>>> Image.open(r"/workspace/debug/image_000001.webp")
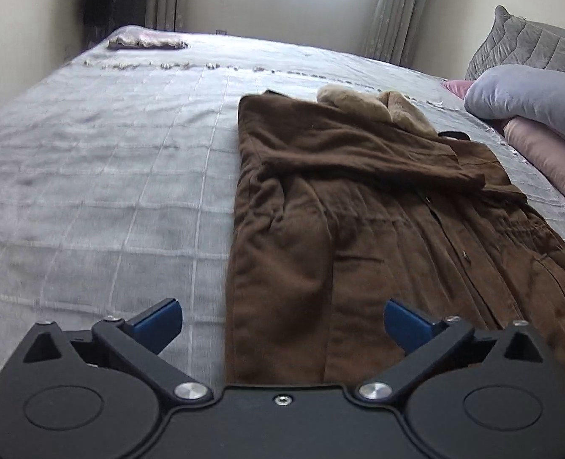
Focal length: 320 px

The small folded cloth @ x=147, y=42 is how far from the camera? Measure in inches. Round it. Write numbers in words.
Thirty-seven inches.

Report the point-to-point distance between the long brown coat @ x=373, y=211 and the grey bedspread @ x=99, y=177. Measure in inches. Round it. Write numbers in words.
Fourteen inches.

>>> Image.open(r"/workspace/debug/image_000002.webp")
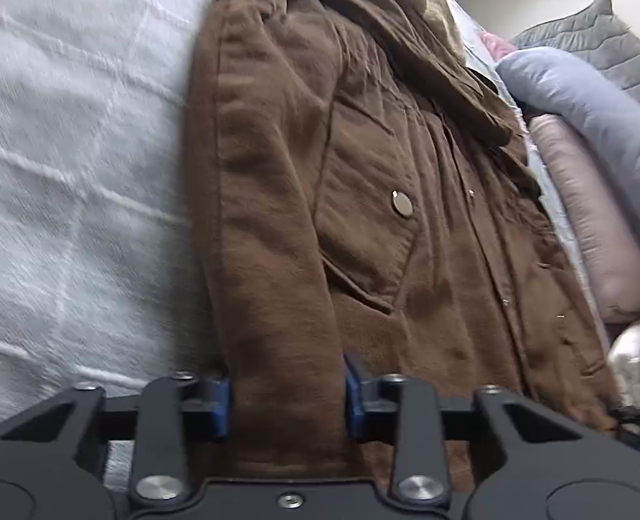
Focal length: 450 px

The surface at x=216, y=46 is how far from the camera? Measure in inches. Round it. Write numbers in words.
Eight inches.

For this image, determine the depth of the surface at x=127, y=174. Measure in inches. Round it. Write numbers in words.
Seven inches.

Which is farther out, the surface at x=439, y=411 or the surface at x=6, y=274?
The surface at x=6, y=274.

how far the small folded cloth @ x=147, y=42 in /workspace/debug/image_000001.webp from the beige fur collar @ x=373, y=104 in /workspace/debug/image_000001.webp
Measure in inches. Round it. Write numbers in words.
Thirty-six inches.

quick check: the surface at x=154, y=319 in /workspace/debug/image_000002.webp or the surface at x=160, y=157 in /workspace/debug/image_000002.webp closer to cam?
The surface at x=154, y=319 in /workspace/debug/image_000002.webp.

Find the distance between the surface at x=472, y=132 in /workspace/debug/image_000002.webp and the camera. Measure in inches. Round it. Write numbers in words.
Nineteen inches.

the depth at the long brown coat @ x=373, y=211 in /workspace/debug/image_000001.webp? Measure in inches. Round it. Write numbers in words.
Fourteen inches.

